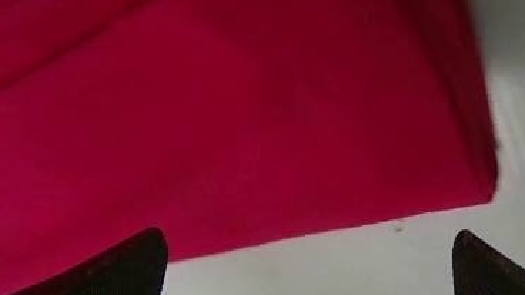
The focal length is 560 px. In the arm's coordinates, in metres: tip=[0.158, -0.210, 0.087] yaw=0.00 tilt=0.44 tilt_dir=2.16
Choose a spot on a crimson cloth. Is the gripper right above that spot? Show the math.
Crimson cloth: at (196, 34)
Spot straight below the gripper: (363, 124)
Error right in the picture ≈ -0.066 m
Error up in the picture ≈ 0.030 m
Picture right, in the arm's axes = (cos(yaw), sin(yaw)) = (cos(0.00), sin(0.00)) = (1.000, 0.000)
Picture up, in the arm's axes = (-sin(yaw), cos(yaw)) = (0.000, 1.000)
Move = error right × picture right + error up × picture up = -0.066 × (1.000, 0.000) + 0.030 × (0.000, 1.000) = (-0.066, 0.030) m
New position = tip + move = (0.158, -0.210) + (-0.066, 0.030) = (0.092, -0.180) m
Length of the move = √((-0.066)² + 0.030²) = 0.072 m
Lined up (within 0.02 m)? 0.072 ≥ 0.02, so no
